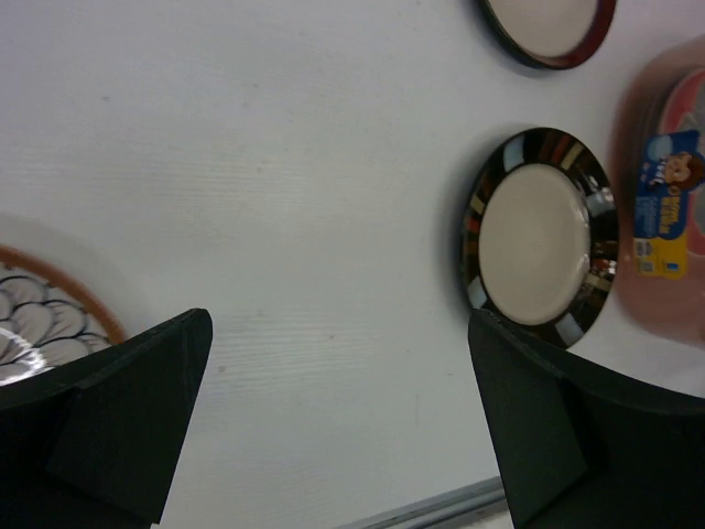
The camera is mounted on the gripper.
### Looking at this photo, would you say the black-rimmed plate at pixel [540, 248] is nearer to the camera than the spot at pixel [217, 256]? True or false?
false

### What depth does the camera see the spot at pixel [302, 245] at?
around 31.5 cm

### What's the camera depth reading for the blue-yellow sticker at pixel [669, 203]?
around 40.8 cm

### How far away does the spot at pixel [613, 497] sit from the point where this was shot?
around 7.0 cm

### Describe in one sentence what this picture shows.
Two dark gripper fingers are open above a white surface with a few plates around the edges and a pinkish container with a colorful label on the right.

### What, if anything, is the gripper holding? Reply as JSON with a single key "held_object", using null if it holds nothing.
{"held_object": null}

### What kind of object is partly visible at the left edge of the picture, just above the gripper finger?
A brown-rimmed patterned plate

